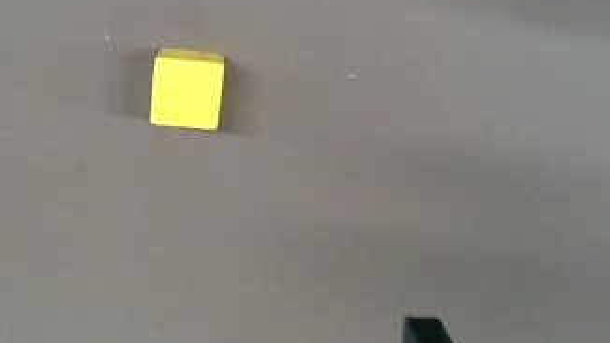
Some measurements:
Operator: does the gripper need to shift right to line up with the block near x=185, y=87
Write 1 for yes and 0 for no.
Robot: 0
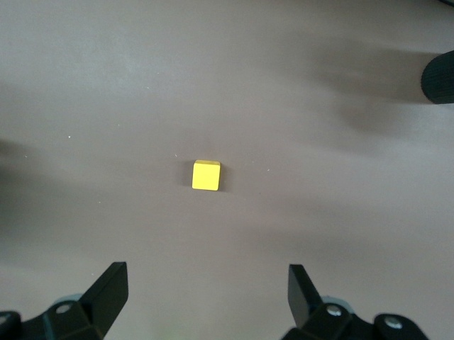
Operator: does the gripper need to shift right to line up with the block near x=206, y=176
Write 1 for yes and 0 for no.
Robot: 0
